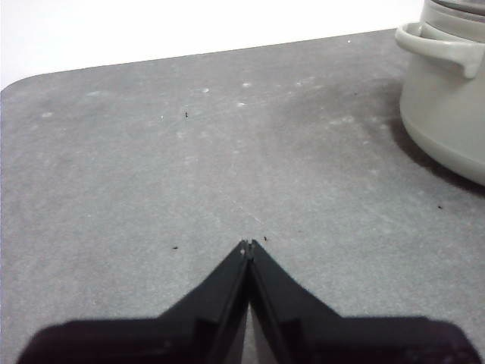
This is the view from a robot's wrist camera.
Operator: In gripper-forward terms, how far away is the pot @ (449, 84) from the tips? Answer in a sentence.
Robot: The remaining forward travel before the fingers are even with the pot @ (449, 84) is 16.2cm.
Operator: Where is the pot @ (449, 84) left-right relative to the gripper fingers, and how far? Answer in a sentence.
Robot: For the fingers to line up with the pot @ (449, 84), the hand should shift 15.5cm right.
